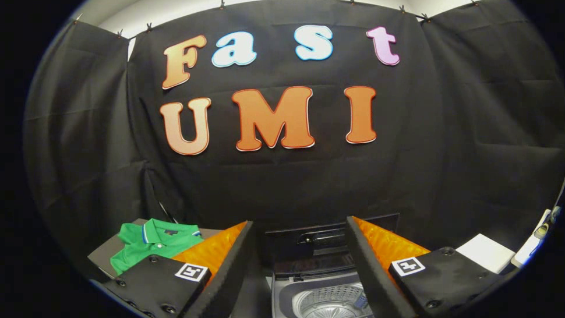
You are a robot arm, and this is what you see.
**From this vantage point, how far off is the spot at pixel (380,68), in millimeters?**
Roughly 796 mm.

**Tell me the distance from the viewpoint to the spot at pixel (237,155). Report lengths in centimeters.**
I'd say 94.7 cm.

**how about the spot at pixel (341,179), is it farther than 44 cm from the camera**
yes

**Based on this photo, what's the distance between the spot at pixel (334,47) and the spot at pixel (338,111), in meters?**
That's roughly 0.398 m.

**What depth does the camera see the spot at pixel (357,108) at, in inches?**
The depth is 33.1 in.

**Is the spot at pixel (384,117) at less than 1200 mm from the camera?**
yes

